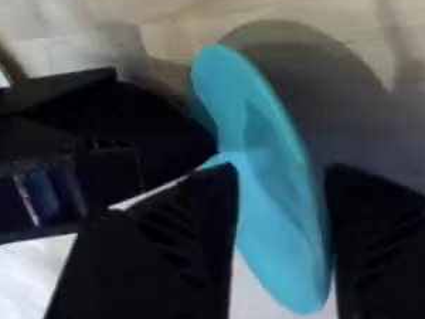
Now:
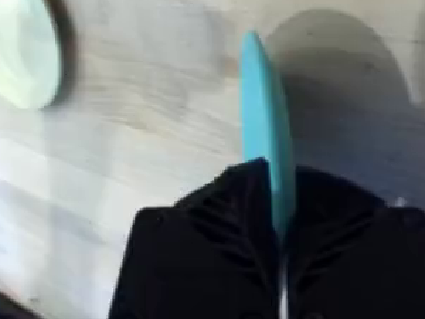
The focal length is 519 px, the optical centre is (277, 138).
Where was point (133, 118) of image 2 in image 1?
hidden
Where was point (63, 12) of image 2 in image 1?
[24, 75]
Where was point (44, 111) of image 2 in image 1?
hidden
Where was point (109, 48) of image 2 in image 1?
hidden
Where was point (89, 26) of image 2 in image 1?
hidden
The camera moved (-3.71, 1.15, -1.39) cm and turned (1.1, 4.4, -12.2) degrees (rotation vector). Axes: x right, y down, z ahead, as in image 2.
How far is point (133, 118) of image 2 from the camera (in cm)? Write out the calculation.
In image 1: hidden, so can't triangulate
Estimated depth ≈ 32.7 cm
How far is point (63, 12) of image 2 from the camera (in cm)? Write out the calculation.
In image 1: (24, 75)
Lens distortion: small
Corrected for the turn = (24, 75) rotated by (-1.1, -4.4, 12.2) degrees = (-7, 24)
Disparity in x = -7 - 63 = -70 px
Pixels from centre = -7 - 277 = -284 px
Depth = (focal length * move right - pixels from centre * move ahead) / disparity = (519 * (-3.71) - (-284) * (-1.39)) / (-70) = (-1925.49 - 394.76) / (-70) = -2320.25 / (-70) = 33.1 cm
